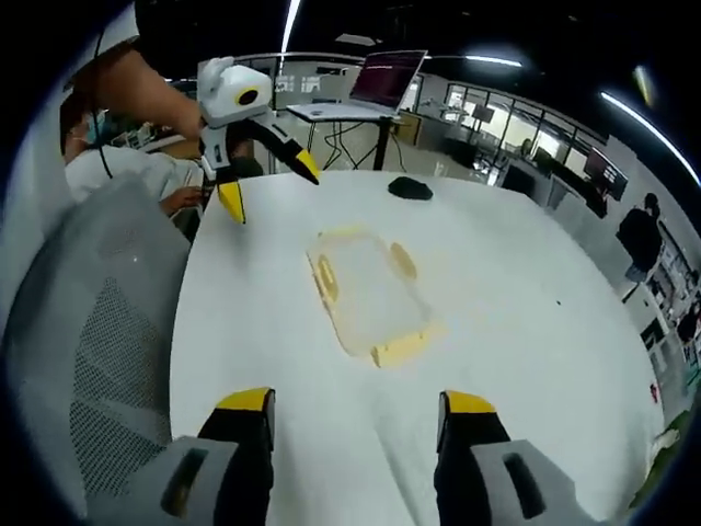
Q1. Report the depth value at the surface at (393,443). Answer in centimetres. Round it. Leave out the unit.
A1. 16

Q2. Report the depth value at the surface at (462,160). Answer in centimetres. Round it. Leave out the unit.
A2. 392

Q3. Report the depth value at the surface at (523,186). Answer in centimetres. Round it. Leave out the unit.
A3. 274

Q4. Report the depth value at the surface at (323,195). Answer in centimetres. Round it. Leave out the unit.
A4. 43

